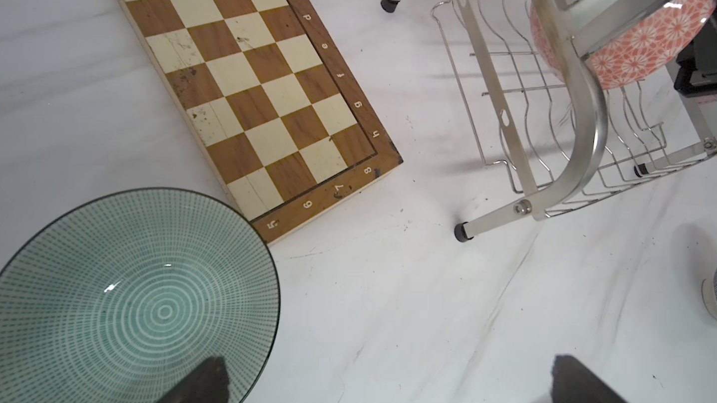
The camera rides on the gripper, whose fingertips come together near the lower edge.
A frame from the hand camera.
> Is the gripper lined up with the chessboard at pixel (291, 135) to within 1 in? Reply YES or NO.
NO
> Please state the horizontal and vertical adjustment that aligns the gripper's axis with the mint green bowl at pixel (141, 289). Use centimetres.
left: 13.8; down: 4.5
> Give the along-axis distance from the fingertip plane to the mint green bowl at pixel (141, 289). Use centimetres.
8.5
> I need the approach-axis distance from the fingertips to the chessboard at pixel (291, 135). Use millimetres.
163
